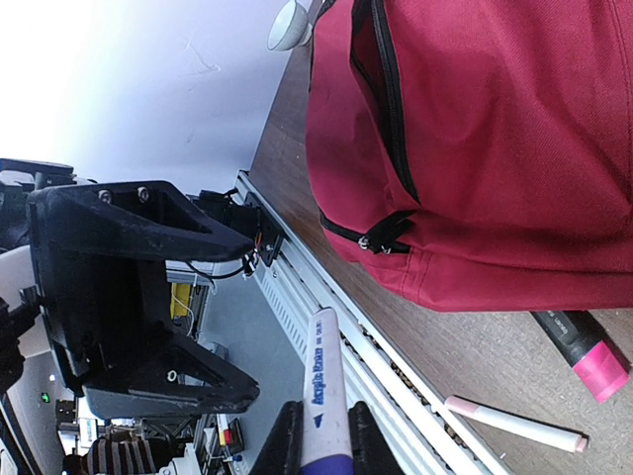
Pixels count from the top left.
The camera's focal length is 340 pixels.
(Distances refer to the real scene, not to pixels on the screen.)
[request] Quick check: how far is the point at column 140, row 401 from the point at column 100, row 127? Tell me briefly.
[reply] About 69.2 cm apart.
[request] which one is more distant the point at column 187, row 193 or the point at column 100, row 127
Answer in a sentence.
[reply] The point at column 187, row 193 is farther.
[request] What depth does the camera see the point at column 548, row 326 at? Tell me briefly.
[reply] Looks like 18.1 cm.
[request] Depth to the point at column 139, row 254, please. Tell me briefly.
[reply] Roughly 10.1 cm from the viewpoint.
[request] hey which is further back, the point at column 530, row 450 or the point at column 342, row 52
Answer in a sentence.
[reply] It would be the point at column 342, row 52.
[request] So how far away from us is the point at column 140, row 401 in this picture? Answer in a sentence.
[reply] The point at column 140, row 401 sits about 11.2 cm away.
